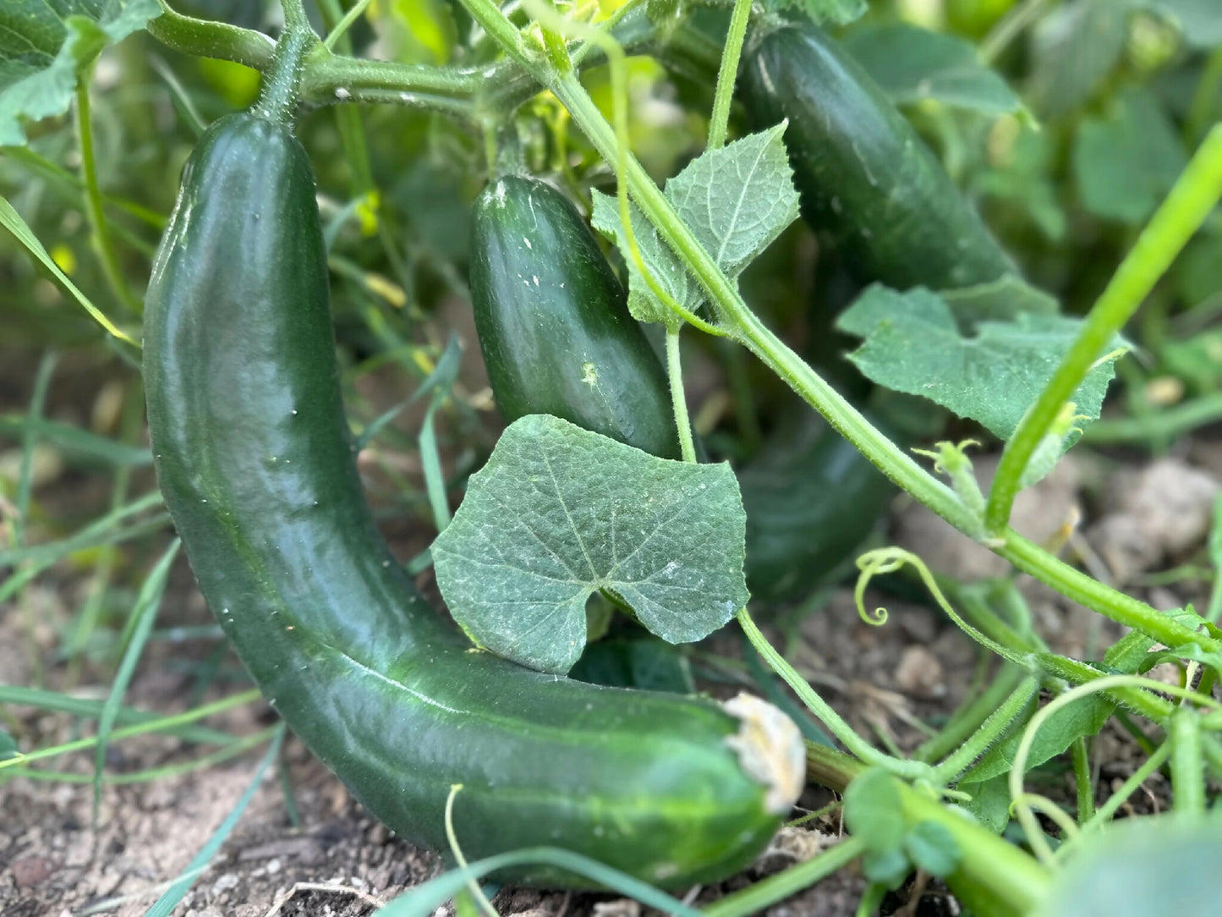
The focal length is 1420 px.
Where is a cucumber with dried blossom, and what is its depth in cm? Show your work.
Pixel: (364, 603)
Endpoints: (156, 260), (664, 884)
Size in the image = √((664 - 156)² + (884 - 260)²) = 805 px
Physical size ≈ 18.2 cm
Depth = focal length · physical size / size in the image = 1420 · 18.2 / 805 = 32.1 cm
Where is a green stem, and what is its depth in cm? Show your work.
Pixel: (95, 202)
Endpoints: (81, 77), (128, 307)
Size in the image = √((128 - 81)² + (307 - 77)²) = 235 px
Physical size ≈ 6.2 cm
Depth = focal length · physical size / size in the image = 1420 · 6.2 / 235 = 37.5 cm
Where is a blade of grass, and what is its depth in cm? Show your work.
Pixel: (131, 661)
Endpoints: (94, 826), (175, 538)
Size in the image = √((175 - 94)² + (826 - 538)²) = 299 px
Physical size ≈ 7.7 cm
Depth = focal length · physical size / size in the image = 1420 · 7.7 / 299 = 36.6 cm
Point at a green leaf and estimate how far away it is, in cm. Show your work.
Pixel: (589, 544)
Endpoints: (433, 551), (743, 535)
Size in the image = √((743 - 433)² + (551 - 535)²) = 310 px
Physical size ≈ 7.0 cm
Depth = focal length · physical size / size in the image = 1420 · 7.0 / 310 = 32.1 cm
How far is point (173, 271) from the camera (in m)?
0.32
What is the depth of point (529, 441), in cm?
31.8
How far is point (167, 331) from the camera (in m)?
0.32
